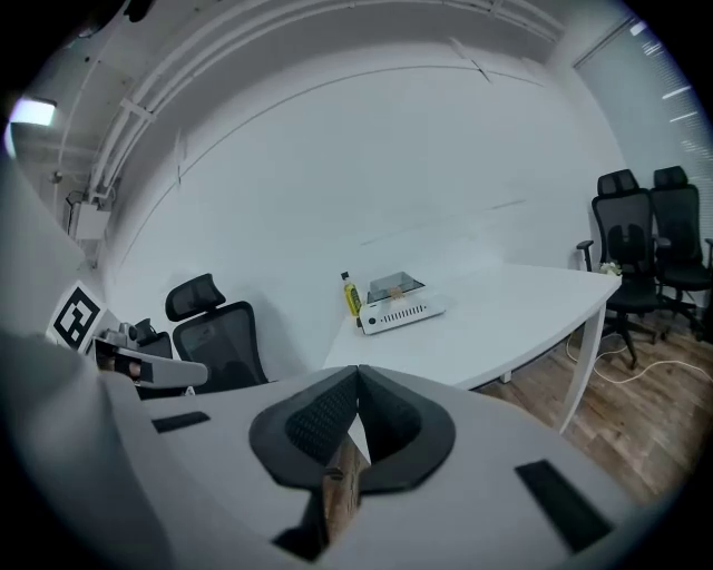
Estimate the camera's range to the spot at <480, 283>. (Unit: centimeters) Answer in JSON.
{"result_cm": 61}

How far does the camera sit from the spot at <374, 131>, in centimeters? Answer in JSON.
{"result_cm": 72}

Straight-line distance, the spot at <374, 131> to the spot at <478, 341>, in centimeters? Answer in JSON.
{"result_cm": 103}

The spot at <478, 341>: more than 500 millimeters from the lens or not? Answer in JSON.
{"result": false}

